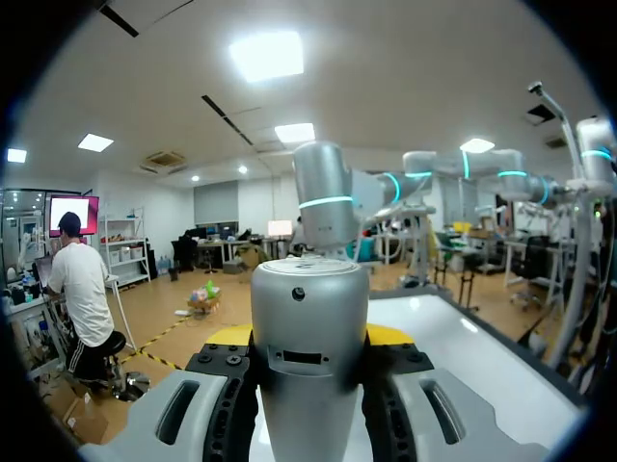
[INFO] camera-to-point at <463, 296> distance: 2.15 m.
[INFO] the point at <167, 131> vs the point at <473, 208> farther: The point at <473, 208>.
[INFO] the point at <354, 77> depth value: 1.66 m.
